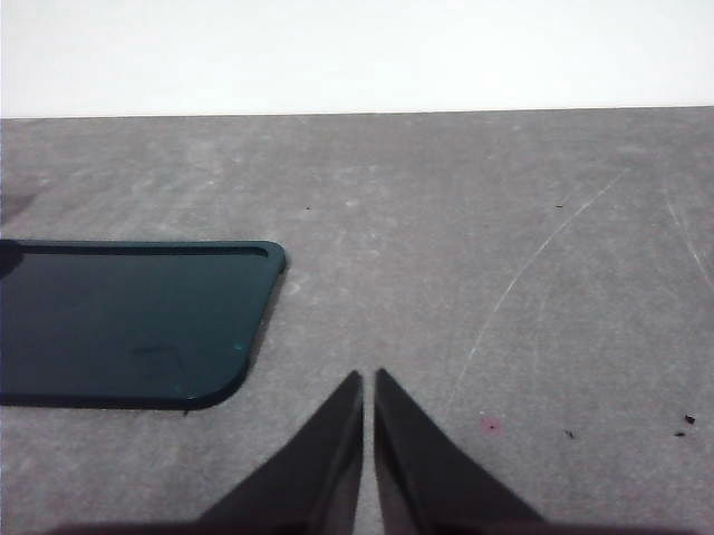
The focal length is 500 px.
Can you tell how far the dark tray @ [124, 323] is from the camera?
Somewhere near 32.5 centimeters.
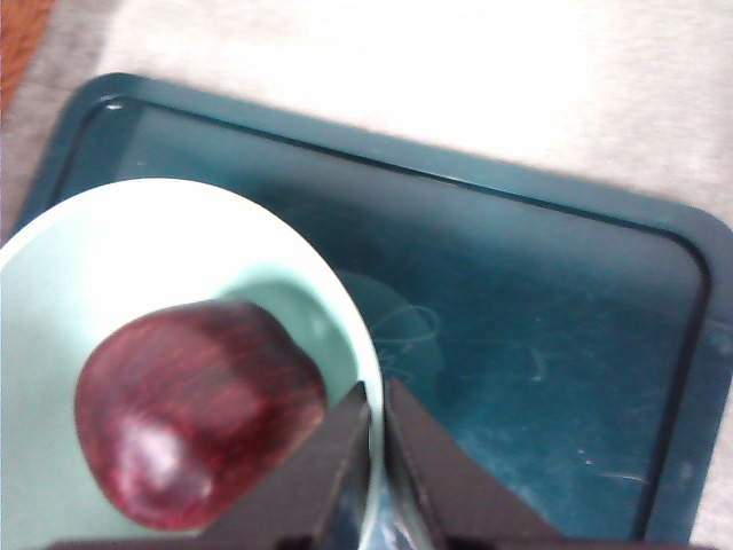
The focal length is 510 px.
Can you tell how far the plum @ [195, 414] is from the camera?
Somewhere near 11.5 centimeters.
